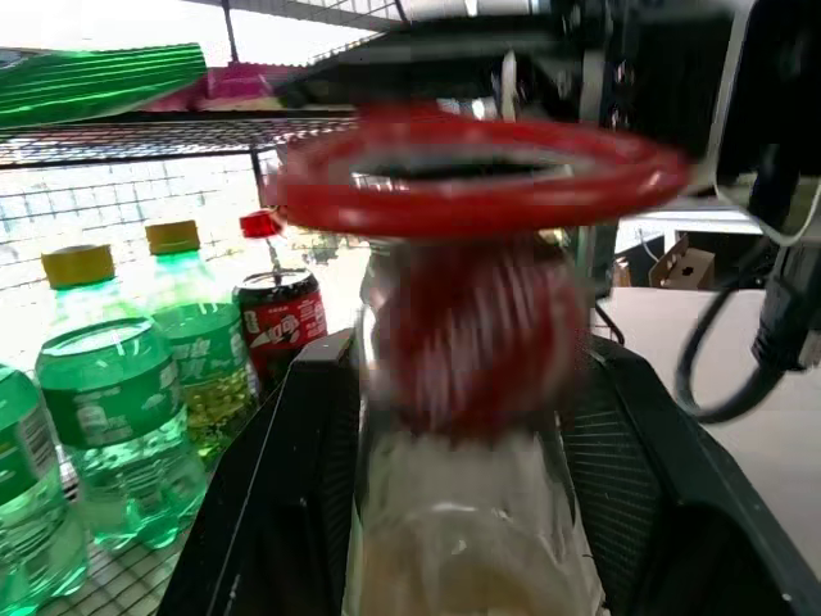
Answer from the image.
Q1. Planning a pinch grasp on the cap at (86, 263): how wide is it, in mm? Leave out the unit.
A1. 18

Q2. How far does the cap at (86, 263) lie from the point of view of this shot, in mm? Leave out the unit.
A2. 240

